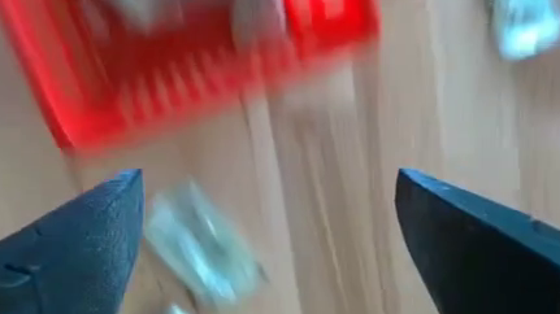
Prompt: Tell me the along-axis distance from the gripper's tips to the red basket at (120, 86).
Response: approximately 7.6 cm

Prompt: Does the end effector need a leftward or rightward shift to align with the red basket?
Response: left

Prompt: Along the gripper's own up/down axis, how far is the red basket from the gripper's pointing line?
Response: 0.4 cm up

